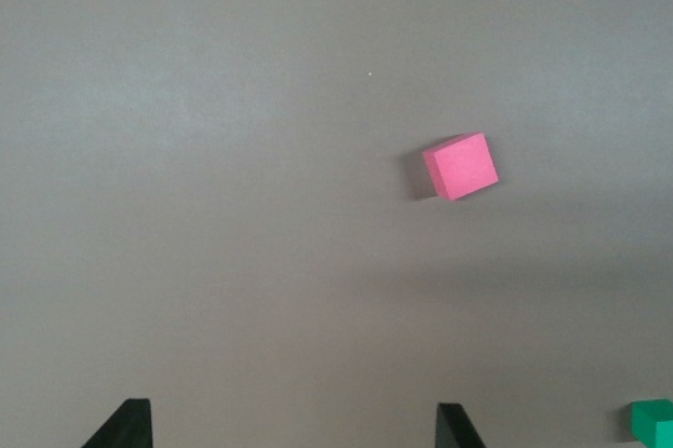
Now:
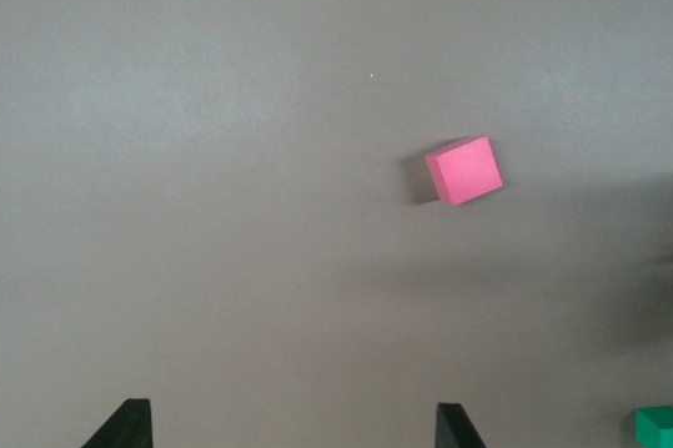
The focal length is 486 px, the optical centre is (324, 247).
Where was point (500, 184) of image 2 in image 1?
[496, 179]
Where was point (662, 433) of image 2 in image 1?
[658, 426]
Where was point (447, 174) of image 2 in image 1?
[444, 170]
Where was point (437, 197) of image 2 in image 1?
[435, 193]
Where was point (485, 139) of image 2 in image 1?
[481, 135]
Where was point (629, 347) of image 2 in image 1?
[625, 341]
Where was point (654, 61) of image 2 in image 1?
[647, 60]
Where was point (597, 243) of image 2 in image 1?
[592, 239]
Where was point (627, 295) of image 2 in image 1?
[622, 289]
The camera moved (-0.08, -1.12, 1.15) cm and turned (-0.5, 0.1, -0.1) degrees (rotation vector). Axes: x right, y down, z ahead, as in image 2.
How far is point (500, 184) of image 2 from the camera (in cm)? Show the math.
Same point in image 1: (496, 179)
Lens distortion: small
Without the rotation = (496, 179) rotated by (0.5, -0.1, 0.1) degrees = (495, 175)
Shift in y = 175 − 184 = -9 px, too small to triangulate
Estimated depth ≈ 53.5 cm
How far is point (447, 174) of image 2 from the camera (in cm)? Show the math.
Same point in image 1: (444, 170)
Lens distortion: small
Without the rotation = (444, 170) rotated by (0.5, -0.1, 0.1) degrees = (443, 166)
Shift in y = 166 − 174 = -8 px, too small to triangulate
Estimated depth ≈ 53.2 cm
